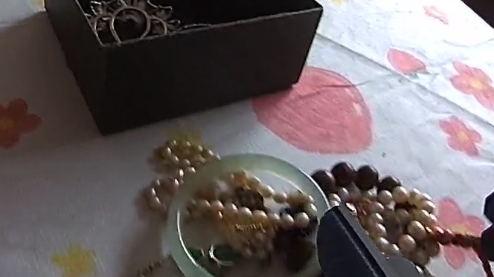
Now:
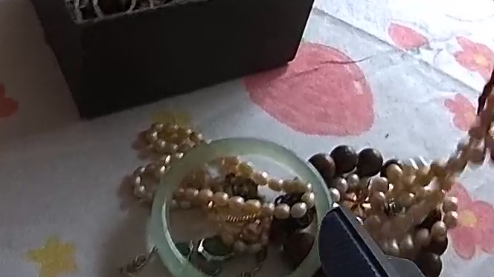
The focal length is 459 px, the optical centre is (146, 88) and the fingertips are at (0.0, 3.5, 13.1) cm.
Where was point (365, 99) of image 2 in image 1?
[364, 120]
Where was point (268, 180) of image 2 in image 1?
[273, 194]
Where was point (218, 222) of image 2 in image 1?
[227, 231]
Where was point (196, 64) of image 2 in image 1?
[208, 86]
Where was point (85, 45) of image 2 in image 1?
[108, 69]
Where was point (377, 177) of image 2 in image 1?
[374, 191]
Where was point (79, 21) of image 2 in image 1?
[102, 46]
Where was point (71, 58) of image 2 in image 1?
[92, 79]
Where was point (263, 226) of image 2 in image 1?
[269, 235]
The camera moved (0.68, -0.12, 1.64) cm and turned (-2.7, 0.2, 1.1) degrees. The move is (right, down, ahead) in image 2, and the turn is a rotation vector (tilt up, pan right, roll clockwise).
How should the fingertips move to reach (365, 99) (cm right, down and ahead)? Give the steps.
Match in image 1: (364, 120)
Lens distortion: too large to triangulate
Estimated depth ≈ 23.7 cm
Right of the camera ≈ 12.3 cm
Down from the camera ≈ 0.6 cm
From the fingertips = (right, down, depth) − fingertips = (12.3, 0.6, 23.7) − (0.0, 3.5, 13.1) = (12.3, -2.9, 10.6) cm
Would closing now pinch that exact spot? no
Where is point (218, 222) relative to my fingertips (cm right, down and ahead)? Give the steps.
Match in image 1: (227, 231)
Lens distortion: too large to triangulate
Estimated depth ≈ 17.0 cm
Right of the camera ≈ 2.8 cm
Down from the camera ≈ 5.2 cm
From the fingertips = (right, down, depth) − fingertips = (2.8, 5.2, 17.0) − (0.0, 3.5, 13.1) = (2.8, 1.7, 3.9) cm
Would closing now pinch that exact spot? no
